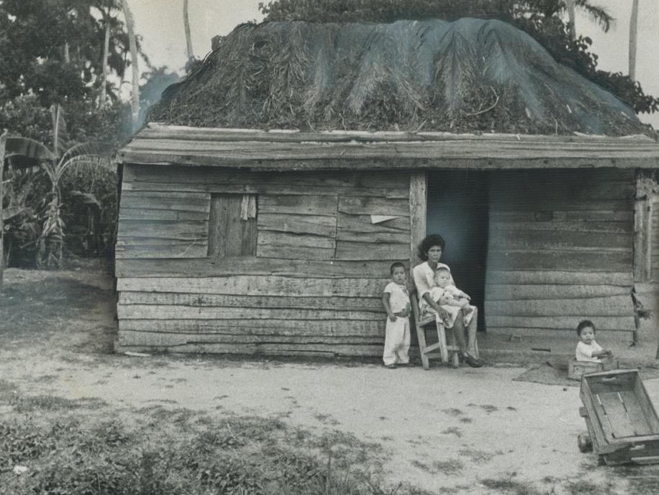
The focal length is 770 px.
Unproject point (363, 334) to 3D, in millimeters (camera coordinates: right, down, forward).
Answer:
(423, 1063, 9406)

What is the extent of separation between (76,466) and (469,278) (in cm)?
895

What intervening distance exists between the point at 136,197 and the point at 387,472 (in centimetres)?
548

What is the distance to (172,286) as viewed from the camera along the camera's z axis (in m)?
9.41

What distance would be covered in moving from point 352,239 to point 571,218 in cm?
292

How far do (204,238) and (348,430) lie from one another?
401cm

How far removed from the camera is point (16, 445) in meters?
5.04

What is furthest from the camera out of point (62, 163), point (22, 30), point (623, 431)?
point (22, 30)

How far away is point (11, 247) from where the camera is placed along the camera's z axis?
51.5 feet

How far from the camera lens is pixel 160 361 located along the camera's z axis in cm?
900

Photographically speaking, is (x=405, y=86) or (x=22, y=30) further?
(x=22, y=30)

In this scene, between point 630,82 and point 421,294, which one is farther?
point 630,82

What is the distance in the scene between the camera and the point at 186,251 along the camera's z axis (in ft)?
30.9

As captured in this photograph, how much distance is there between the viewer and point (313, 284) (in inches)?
370

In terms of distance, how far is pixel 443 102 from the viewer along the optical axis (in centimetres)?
1183

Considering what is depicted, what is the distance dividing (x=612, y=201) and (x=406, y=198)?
2749mm

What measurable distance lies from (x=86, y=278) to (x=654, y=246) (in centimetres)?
1039

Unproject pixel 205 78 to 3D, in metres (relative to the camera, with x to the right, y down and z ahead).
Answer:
(-2.13, -2.92, 13.21)

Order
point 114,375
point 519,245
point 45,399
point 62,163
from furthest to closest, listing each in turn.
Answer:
1. point 62,163
2. point 519,245
3. point 114,375
4. point 45,399

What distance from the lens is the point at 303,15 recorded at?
17.0m

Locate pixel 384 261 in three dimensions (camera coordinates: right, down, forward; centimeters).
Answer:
(68, 17, 943)

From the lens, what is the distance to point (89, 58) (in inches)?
1445

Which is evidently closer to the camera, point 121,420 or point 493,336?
point 121,420
